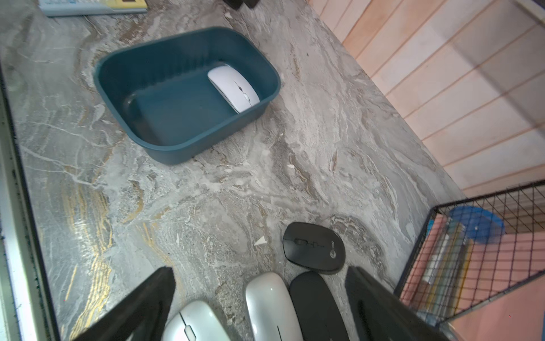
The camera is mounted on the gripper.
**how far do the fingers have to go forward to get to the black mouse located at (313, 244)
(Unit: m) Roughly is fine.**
0.13m

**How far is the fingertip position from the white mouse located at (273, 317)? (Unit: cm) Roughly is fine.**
17cm

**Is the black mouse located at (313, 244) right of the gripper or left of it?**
right

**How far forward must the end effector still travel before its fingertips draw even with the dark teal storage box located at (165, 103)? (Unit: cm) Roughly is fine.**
26cm

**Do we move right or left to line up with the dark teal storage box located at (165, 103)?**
left

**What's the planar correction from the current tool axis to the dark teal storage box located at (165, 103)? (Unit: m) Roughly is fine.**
0.16m left, 0.04m up

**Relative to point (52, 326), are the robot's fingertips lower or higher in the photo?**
higher

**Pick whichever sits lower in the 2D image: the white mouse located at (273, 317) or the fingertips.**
the white mouse located at (273, 317)

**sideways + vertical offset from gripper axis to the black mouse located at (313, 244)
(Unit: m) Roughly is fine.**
0.07m right, 0.12m down

